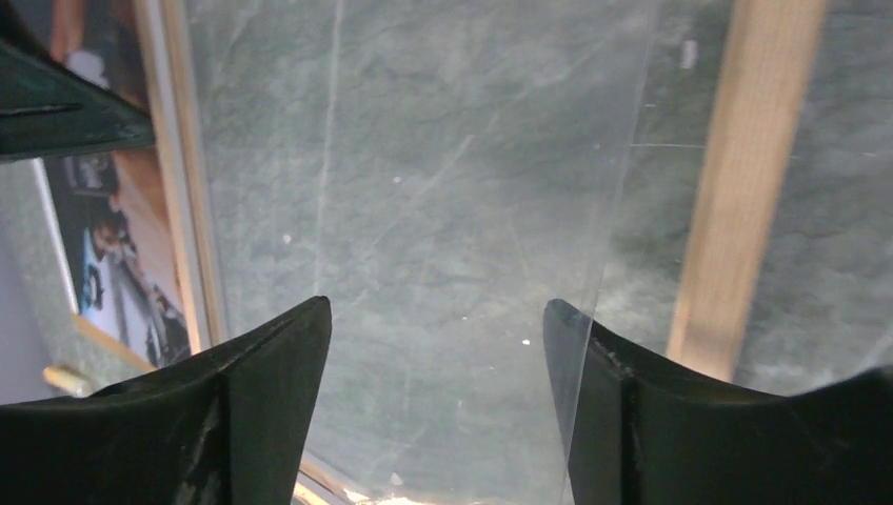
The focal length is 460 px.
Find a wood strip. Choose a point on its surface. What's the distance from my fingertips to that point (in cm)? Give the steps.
Where the fingertips would meet: at (437, 308), depth ≈ 14.9 cm
Wood strip: at (776, 26), depth ≈ 12.0 cm
Forward = object depth − fingertip depth = 12.0 − 14.9 = -2.9 cm
Right of the fingertips ≈ 9.1 cm
Down from the fingertips ≈ -7.8 cm
Straight-line distance = √(forward² + right² + down²) = √((-2.9)² + 9.1² + (-7.8)²) = 12.3 cm
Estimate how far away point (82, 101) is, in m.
0.25
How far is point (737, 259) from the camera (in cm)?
12.9
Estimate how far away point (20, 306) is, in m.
0.65
